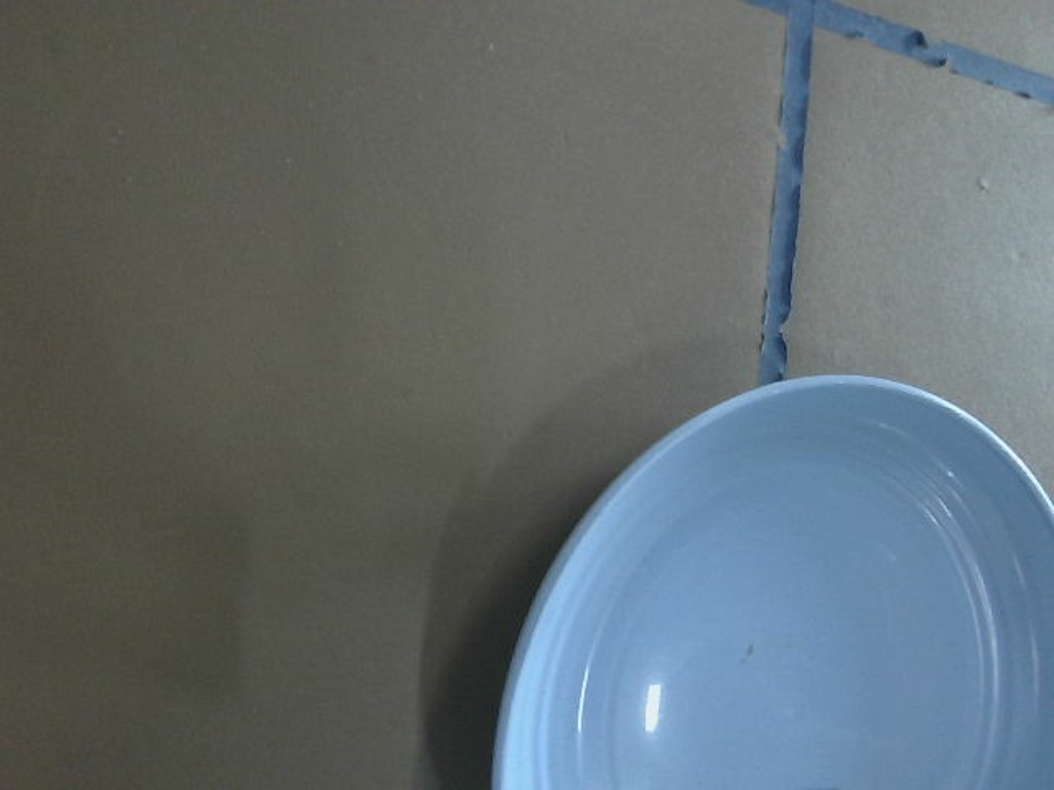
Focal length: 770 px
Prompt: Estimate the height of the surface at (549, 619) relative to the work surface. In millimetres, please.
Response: Its height is 24 mm.

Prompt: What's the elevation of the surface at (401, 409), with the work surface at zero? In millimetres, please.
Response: It's 0 mm up.

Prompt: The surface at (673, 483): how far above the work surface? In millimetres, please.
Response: Its height is 16 mm.

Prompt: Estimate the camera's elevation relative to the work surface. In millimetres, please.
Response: The camera is at 199 mm.

